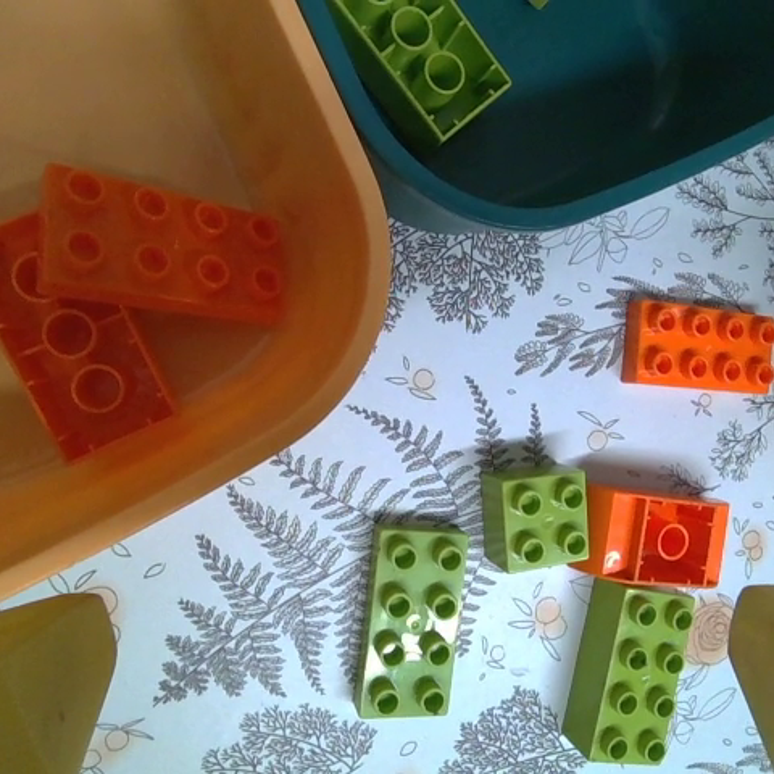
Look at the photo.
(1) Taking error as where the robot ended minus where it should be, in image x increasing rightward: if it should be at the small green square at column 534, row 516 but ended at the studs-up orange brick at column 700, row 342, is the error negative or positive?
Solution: Positive.
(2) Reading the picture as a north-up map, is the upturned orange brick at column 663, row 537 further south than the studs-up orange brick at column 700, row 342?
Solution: Yes.
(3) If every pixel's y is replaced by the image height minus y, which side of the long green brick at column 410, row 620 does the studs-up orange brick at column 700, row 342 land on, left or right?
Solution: Right.
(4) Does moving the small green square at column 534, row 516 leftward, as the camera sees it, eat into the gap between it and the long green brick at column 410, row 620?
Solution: Yes.
